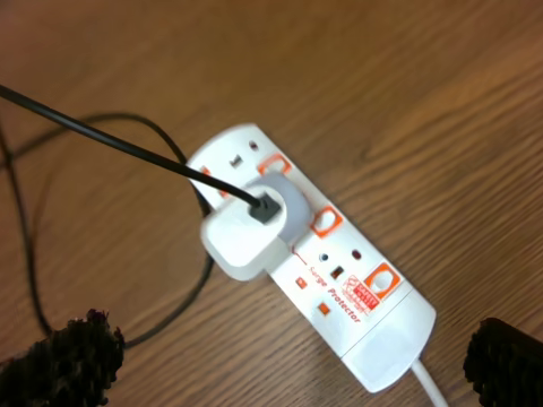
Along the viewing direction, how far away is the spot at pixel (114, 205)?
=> 32.2 cm
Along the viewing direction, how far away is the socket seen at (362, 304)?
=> 22.9 cm
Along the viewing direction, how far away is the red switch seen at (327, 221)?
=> 24.9 cm
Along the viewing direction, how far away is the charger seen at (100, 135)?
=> 16.0 cm
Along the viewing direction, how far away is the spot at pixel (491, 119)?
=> 26.0 cm
